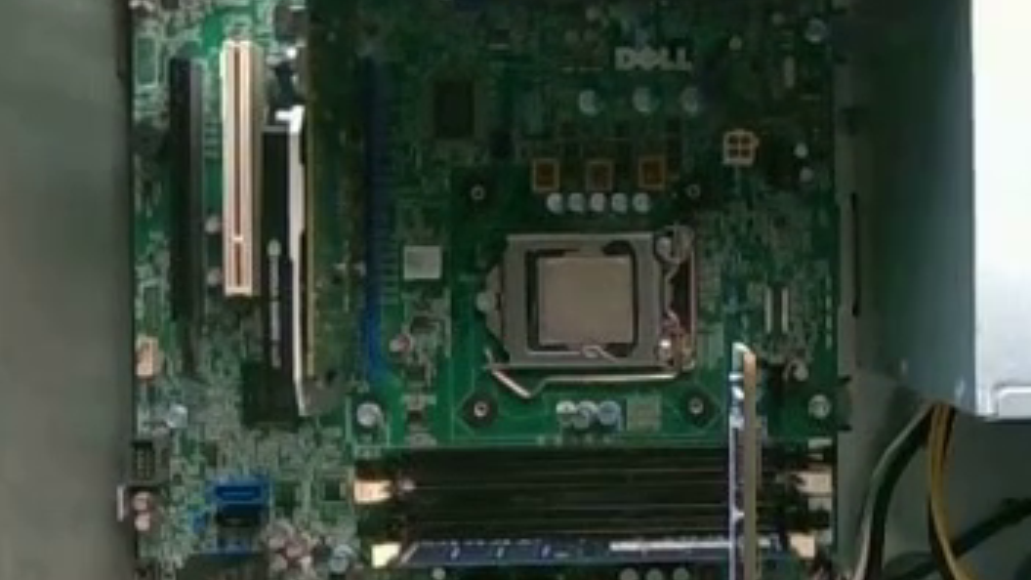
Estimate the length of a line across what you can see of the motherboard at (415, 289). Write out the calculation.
Real span ≈ 24.5 cm
Opposite edges: (135, 286), (835, 294)
Span in the image = √((835 - 135)² + (294 - 286)²) = 700 px
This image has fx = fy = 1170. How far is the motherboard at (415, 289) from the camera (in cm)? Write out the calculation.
Distance from the camera = focal length × real span / span in the image = 1170 × 24.5 / 700 = 41.0 cm
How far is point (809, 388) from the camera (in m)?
0.41
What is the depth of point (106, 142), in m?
0.39
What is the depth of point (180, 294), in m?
0.40
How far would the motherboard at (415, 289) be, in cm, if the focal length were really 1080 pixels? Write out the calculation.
Distance from the camera = focal length × real span / span in the image = 1080 × 24.5 / 700 = 37.8 cm
